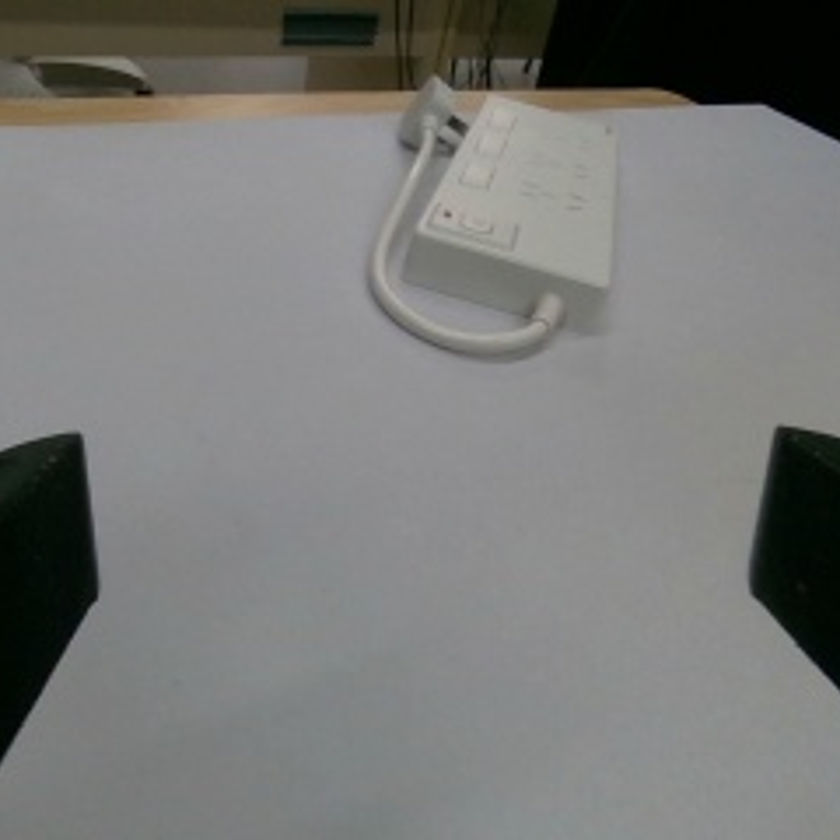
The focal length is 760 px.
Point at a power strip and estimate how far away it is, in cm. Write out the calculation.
Position in the image: (512, 243)
Endpoints: (441, 186), (609, 233)
Size in the image = sqrt((609 - 441)**2 + (233 - 186)**2) = 174 px
True size ~ 8.1 cm
Depth = focal length * true size / size in the image = 760 * 8.1 / 174 = 35.4 cm
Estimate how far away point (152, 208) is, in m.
0.355
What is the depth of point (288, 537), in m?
0.220
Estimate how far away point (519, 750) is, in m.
0.180
